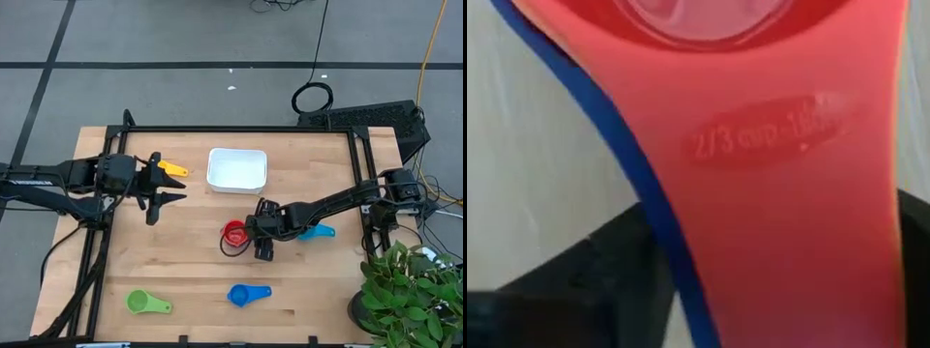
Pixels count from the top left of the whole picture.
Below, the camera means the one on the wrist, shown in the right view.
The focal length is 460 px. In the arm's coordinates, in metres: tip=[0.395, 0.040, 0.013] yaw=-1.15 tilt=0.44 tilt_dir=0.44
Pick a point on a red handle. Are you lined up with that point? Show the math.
Red handle: pixel (795, 244)
Going straight down, the gripper lands at: (771, 198)
Offset right in the picture ≈ 0.001 m
Offset up in the picture ≈ -0.004 m
Picture right, in the arm's axes = (cos(yaw), sin(yaw)) = (cos(-1.15), sin(-1.15)) = (0.408, -0.913)
Picture up, in the arm's axes = (-sin(yaw), cos(yaw)) = (0.913, 0.408)
Move = offset right × picture right + offset up × picture up = 0.001 × (0.408, -0.913) + (-0.004) × (0.913, 0.408) = (-0.003, -0.003) m
New position = tip + move = (0.395, 0.040) + (-0.003, -0.003) = (0.392, 0.037) m
Distance to move = √((-0.003)² + (-0.003)²) = 0.004 m
Lined up (within 0.02 m)? 0.004 < 0.02, so yes
